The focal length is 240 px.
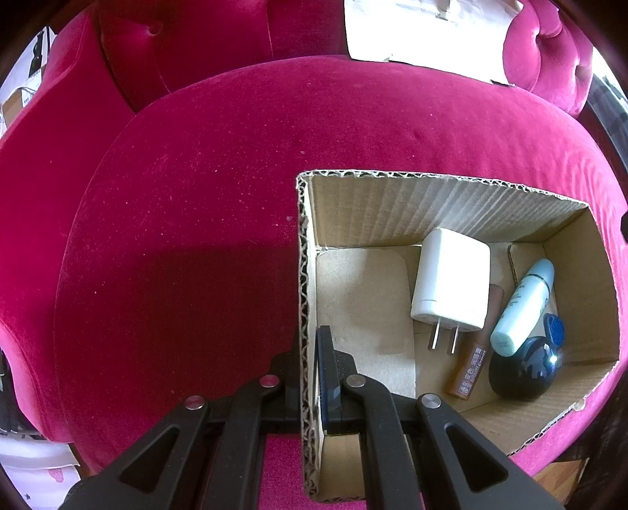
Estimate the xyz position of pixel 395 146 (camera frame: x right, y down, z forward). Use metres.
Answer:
(0.071, -0.102, 0.174)

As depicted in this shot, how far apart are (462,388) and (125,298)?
236 millimetres

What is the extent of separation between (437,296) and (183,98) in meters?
0.37

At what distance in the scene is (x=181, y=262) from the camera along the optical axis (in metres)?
0.16

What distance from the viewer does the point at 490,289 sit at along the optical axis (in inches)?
4.67

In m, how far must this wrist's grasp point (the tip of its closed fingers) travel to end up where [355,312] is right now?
0.03

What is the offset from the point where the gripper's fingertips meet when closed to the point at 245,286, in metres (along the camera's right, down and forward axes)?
(-0.039, -0.025, 0.016)

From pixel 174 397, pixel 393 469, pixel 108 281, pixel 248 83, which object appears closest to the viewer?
pixel 393 469

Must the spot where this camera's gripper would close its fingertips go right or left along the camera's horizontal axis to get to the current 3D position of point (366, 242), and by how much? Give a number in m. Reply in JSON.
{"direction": "right", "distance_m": 0.034}

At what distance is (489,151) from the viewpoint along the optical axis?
0.17 m

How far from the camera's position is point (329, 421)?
2.59 inches

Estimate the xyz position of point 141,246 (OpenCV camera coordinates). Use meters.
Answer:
(-0.136, -0.019, 0.164)

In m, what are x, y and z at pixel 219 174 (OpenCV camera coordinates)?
(-0.073, -0.078, 0.179)

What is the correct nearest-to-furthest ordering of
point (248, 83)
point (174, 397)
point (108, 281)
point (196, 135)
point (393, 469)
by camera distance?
point (393, 469) → point (174, 397) → point (108, 281) → point (196, 135) → point (248, 83)

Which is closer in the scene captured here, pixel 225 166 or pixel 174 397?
pixel 174 397

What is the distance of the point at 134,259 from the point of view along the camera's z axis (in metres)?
0.16

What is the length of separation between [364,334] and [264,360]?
0.06 m

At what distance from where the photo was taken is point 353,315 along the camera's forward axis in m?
0.13

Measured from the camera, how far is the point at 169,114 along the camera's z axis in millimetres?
229

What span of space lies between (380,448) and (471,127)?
10.91 inches

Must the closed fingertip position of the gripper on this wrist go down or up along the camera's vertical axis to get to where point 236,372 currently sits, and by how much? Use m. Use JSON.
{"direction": "down", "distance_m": 0.025}

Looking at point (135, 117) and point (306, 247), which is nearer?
point (306, 247)

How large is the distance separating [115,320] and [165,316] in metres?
0.06

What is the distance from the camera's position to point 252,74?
0.24 m

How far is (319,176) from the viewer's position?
0.290ft

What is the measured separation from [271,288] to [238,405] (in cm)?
8.5

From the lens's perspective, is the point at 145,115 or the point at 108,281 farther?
the point at 145,115
